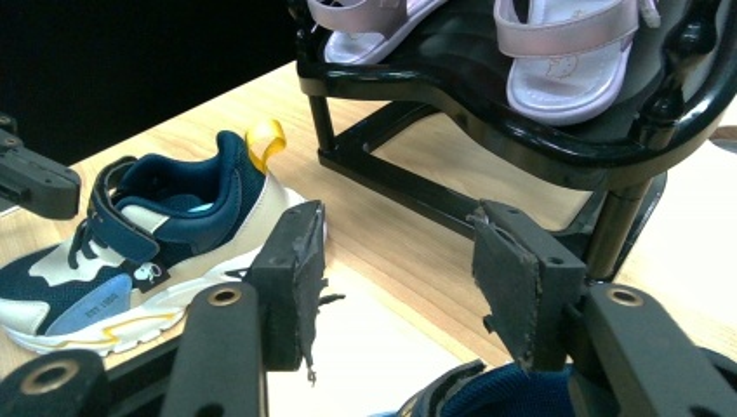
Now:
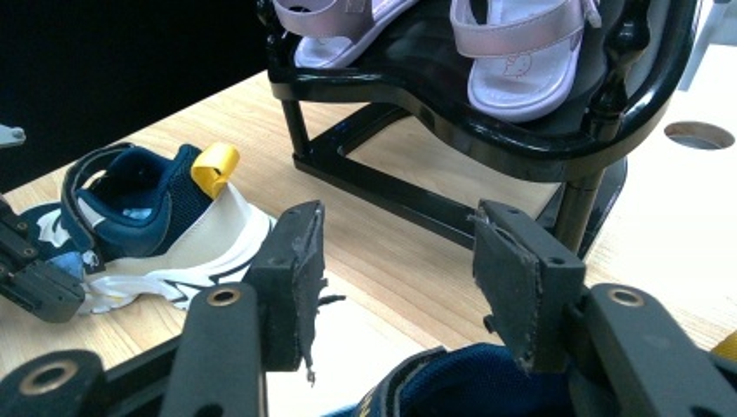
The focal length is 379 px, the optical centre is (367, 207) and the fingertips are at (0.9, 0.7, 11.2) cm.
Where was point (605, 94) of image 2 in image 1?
[660, 100]
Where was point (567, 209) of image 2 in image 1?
[607, 218]
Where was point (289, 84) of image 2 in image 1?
[318, 80]
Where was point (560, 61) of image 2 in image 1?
[609, 63]
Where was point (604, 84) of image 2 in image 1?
[659, 89]
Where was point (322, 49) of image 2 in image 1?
[353, 44]
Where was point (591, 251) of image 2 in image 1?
[628, 260]
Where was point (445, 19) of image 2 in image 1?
[487, 17]
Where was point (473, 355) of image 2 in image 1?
[516, 373]
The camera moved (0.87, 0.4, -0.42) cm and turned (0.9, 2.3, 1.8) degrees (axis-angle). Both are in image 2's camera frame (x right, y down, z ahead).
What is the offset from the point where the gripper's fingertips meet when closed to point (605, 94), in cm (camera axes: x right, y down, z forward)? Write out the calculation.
Same point in image 1: (660, 100)
Lens distortion: small
With the camera's turn undone = (660, 100) rotated by (-0.9, -2.3, -1.8) degrees = (632, 101)
Parallax in x = 632 - 605 = 27 px
Pixels from centre = 632 - 367 = 265 px
Depth = (focal length * move right - pixels from centre * move ahead) / parallax = (379 * 0.87 - 265 * (-0.42)) / 27 = (329.73 - (-111.3)) / 27 = 441.03 / 27 = 16.3 cm
Right of the camera ~ 10.4 cm
Down from the camera ~ -4.9 cm
From the fingertips = (right, down, depth) - fingertips = (10.4, -4.9, 16.3) - (0.9, 0.7, 11.2) = (9.5, -5.6, 5.1) cm
Between the fingers? no
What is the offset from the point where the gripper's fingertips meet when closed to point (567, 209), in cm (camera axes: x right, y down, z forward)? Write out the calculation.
Same point in image 1: (607, 218)
Lens distortion: small
With the camera's turn undone = (607, 218) rotated by (-0.9, -2.3, -1.8) degrees = (587, 216)
Parallax in x = 587 - 567 = 20 px
Pixels from centre = 587 - 367 = 220 px
Depth = (focal length * move right - pixels from centre * move ahead) / parallax = (379 * 0.87 - 220 * (-0.42)) / 20 = (329.73 - (-92.4)) / 20 = 422.13 / 20 = 21.1 cm
Right of the camera = (x - centre x) * depth / focal length = (567 - 367) * 21.1 / 379 = 11.1 cm
Down from the camera = (y - centre y) * depth / focal length = (209 - 207) * 21.1 / 379 = 0.1 cm
From the fingertips = (right, down, depth) - fingertips = (11.1, 0.1, 21.1) - (0.9, 0.7, 11.2) = (10.2, -0.6, 9.9) cm
Between the fingers? no
